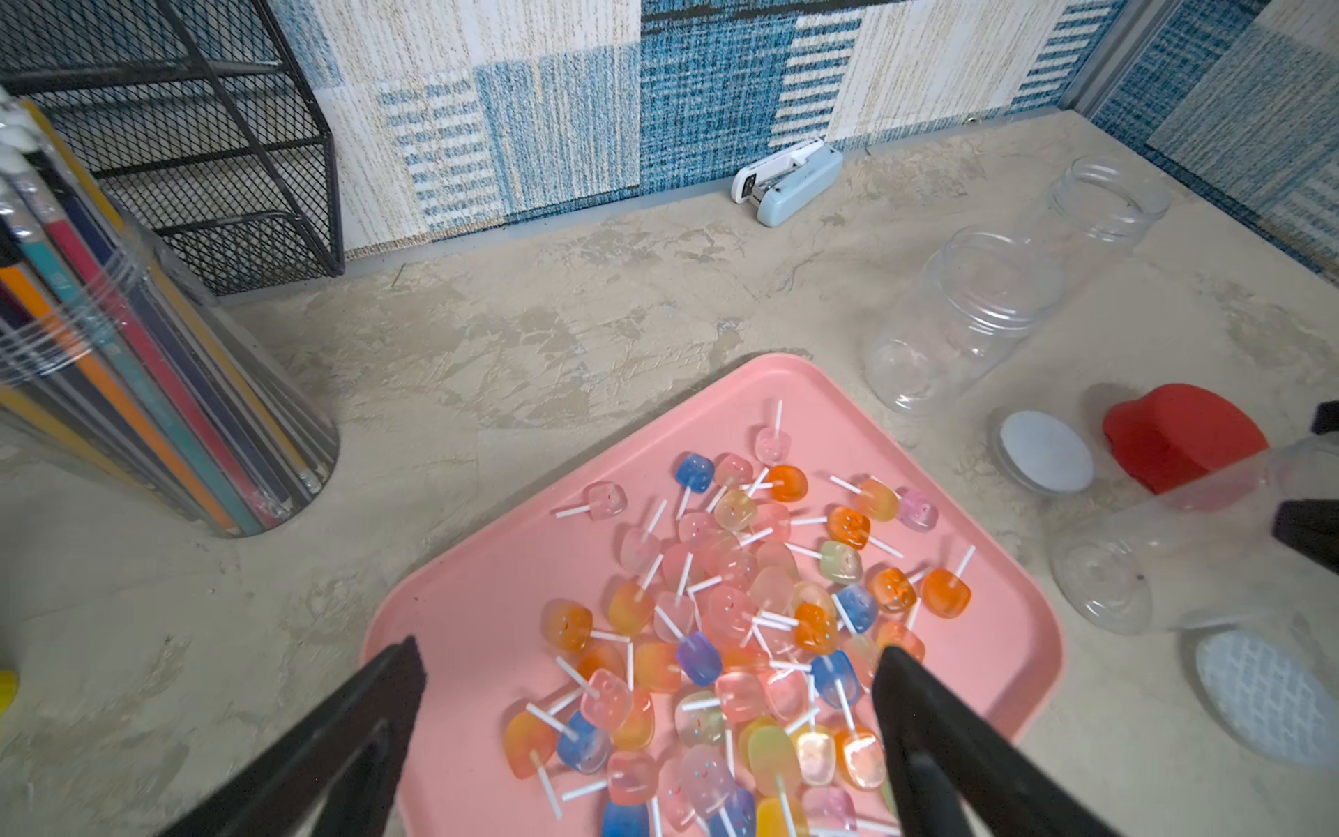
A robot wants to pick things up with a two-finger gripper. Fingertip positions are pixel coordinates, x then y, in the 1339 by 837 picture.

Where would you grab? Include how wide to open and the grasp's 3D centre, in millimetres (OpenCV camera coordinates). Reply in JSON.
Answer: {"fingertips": [[902, 268], [1046, 355]], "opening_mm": 87, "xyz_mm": [188, -52, 272]}

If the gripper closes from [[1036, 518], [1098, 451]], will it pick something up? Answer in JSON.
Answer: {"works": false, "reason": "slips"}

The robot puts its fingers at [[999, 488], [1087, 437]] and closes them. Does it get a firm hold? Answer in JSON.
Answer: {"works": true}

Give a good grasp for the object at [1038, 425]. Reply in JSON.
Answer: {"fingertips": [[1023, 508], [1052, 410]]}

